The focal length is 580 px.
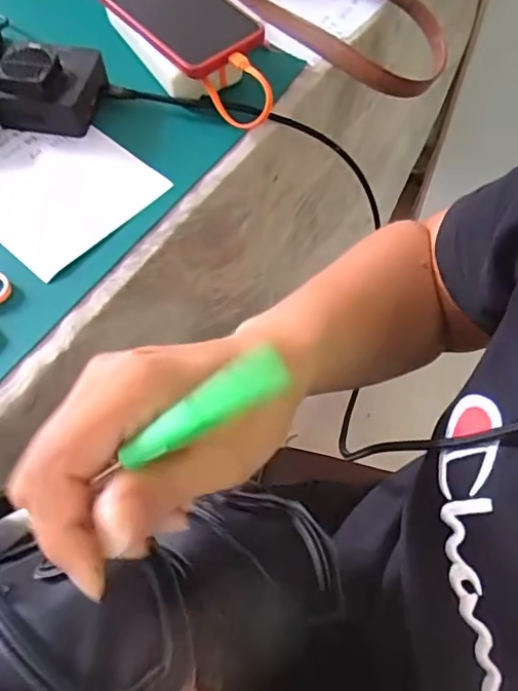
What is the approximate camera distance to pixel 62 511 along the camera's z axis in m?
0.178

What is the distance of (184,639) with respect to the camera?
207 millimetres

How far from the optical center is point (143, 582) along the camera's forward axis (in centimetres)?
22.5

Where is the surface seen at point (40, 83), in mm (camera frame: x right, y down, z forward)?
(-170, -203, 461)

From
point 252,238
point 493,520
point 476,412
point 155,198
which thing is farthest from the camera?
point 252,238

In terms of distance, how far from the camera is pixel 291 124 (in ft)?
1.634

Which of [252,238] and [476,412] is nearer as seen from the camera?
[476,412]

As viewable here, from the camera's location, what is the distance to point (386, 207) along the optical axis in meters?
0.954

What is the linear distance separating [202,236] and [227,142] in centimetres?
8.5

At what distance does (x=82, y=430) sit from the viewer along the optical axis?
0.184 meters

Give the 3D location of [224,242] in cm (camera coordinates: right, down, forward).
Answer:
(-3.0, -8.7, 49.7)

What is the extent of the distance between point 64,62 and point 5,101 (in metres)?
0.062

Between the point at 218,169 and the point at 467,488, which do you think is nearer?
the point at 467,488

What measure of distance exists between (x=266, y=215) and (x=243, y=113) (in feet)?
0.327

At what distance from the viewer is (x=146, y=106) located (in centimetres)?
50.5

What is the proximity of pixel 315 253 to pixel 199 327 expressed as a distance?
23.3 centimetres

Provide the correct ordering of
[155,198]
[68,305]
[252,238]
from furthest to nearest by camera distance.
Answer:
[252,238] > [155,198] > [68,305]

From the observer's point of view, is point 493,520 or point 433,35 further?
point 433,35

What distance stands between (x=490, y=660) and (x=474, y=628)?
12 millimetres

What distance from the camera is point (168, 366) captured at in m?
0.198

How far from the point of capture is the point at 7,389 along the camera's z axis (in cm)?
37.7

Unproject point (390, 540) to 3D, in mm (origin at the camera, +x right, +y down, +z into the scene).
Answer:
(77, 114, 332)

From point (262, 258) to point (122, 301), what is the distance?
201 mm
